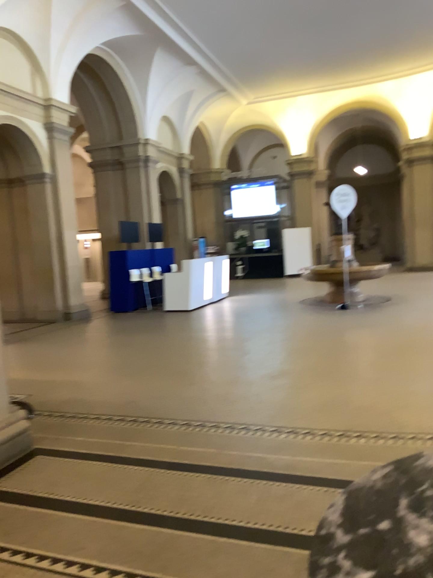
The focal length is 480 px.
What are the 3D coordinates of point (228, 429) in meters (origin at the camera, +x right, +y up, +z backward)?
(0.10, -1.14, -3.72)

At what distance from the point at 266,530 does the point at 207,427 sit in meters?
1.47

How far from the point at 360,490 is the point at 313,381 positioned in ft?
13.9

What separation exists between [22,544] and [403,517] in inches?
94.7

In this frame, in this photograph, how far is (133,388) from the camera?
15.8ft

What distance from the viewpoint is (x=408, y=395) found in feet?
13.5

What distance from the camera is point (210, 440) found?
3529 millimetres

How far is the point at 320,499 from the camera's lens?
262 centimetres

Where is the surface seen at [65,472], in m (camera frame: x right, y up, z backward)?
(-1.00, -1.25, -3.16)

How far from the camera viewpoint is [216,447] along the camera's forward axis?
3408 millimetres

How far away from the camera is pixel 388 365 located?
16.2 feet

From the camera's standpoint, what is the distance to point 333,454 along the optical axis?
3.14m

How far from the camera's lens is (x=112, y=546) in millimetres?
2326

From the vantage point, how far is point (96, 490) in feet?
9.45

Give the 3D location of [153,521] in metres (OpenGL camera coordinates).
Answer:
(-0.33, -1.26, -2.50)
